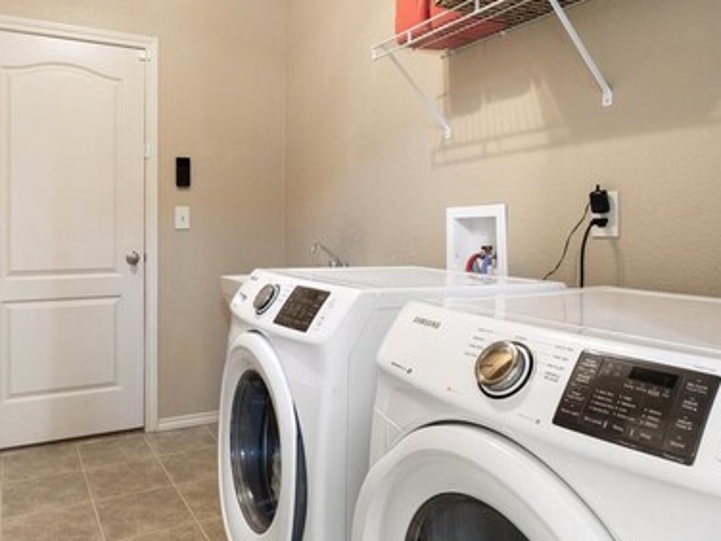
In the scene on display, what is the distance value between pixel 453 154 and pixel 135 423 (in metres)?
2.05

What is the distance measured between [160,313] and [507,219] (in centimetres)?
186

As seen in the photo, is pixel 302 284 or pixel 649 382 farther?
pixel 302 284

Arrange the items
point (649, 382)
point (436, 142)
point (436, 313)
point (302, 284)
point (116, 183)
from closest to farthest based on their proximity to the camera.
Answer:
point (649, 382), point (436, 313), point (302, 284), point (436, 142), point (116, 183)

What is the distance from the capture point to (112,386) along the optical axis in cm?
285

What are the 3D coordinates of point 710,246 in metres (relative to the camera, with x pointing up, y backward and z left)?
(0.06, -1.38, -0.76)

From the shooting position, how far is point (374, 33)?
94.7 inches

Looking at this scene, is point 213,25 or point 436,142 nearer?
point 436,142

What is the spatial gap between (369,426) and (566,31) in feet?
3.76

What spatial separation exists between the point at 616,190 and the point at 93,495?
2125mm

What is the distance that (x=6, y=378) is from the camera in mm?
2590

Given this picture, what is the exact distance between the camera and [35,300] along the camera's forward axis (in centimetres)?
262

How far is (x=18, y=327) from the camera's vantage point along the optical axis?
2594mm

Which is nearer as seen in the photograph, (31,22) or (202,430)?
(31,22)

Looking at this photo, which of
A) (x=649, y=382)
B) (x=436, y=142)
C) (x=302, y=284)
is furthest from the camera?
(x=436, y=142)

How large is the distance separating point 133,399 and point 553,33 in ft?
8.07

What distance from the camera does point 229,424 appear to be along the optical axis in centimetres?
156

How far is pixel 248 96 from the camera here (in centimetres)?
307

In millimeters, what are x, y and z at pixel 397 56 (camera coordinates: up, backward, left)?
(836, -2265, -140)

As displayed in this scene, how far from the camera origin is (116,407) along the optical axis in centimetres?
286

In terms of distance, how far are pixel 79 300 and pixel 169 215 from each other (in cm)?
60

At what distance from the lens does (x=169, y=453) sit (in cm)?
270

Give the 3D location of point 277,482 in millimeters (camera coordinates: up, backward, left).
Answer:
(-518, -1479, 211)
